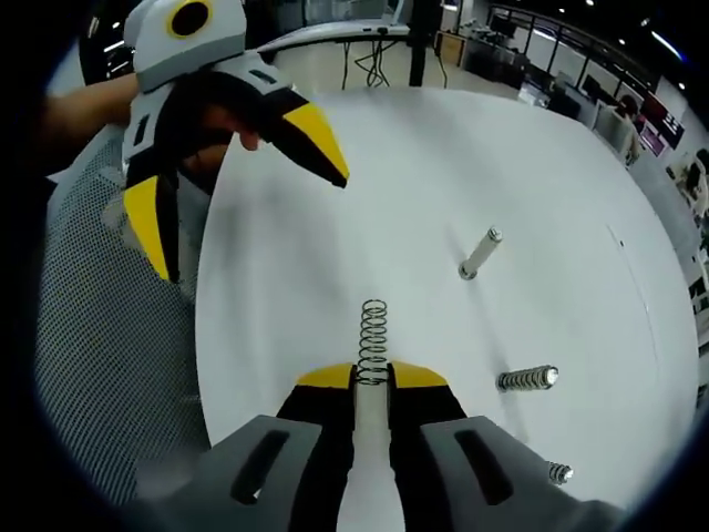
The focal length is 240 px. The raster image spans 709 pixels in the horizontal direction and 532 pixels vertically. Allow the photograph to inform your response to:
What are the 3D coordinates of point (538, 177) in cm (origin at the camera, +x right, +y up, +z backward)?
(26.7, 12.8, -26.8)

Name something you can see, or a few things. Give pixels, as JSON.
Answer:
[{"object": "spring", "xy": [374, 329]}]

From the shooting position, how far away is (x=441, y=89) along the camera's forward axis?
426mm

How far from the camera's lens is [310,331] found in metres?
0.165

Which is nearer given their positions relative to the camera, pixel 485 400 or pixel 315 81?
pixel 485 400

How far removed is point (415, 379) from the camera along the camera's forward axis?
0.089 meters

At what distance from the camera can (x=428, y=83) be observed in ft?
8.305

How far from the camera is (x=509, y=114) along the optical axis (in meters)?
0.389

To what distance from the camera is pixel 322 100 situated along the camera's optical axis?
37.2 centimetres

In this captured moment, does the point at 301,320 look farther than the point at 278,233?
No

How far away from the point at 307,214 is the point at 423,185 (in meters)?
0.128

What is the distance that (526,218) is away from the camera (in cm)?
22.3

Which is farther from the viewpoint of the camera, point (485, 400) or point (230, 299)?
point (230, 299)

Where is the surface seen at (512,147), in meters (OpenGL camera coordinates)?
(0.251, 0.193, -0.304)

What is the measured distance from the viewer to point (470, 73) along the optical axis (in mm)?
3298

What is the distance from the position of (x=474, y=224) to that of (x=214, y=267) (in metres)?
0.258

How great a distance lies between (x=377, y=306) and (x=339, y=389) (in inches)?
3.85

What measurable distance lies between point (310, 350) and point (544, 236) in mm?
269
